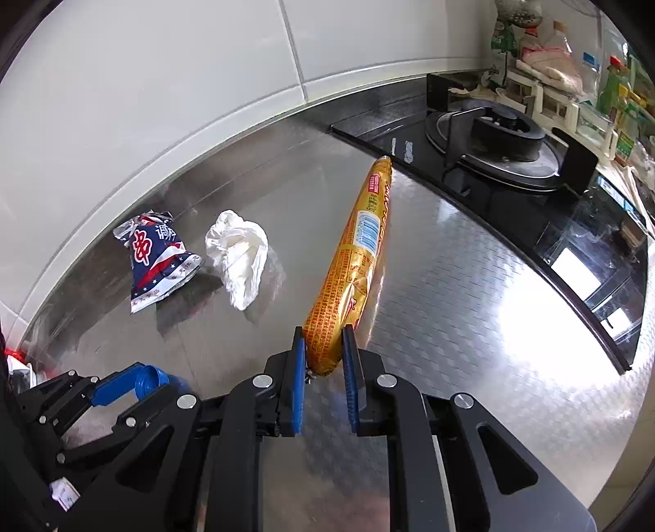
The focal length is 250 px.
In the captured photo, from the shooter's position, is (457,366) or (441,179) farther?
(441,179)

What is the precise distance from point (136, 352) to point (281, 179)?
24.3cm

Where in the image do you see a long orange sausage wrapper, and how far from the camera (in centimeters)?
(356, 254), 14.3 centimeters

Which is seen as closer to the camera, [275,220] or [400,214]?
[400,214]

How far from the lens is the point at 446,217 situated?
0.203m

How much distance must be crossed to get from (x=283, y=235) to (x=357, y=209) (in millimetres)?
79

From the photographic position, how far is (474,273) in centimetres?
16.8

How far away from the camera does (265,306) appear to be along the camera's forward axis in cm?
18.5

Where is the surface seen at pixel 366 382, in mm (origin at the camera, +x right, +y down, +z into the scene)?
(13, 37, 77)

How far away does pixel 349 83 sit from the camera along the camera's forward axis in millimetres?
299

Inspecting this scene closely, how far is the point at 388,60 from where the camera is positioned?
0.294 m

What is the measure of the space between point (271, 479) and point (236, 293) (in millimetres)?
132

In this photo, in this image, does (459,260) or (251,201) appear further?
(251,201)

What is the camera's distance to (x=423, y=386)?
0.134m

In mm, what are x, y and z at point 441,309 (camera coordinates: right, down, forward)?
(78, 27, 159)

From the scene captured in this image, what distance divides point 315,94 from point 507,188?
0.887 feet

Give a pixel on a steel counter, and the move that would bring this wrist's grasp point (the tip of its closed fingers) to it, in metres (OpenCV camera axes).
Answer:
(471, 295), offset (0.102, -0.018, 0.030)

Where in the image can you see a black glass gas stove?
(495, 139)

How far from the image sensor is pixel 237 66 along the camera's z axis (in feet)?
0.680

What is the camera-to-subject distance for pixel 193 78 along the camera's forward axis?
7.46 inches
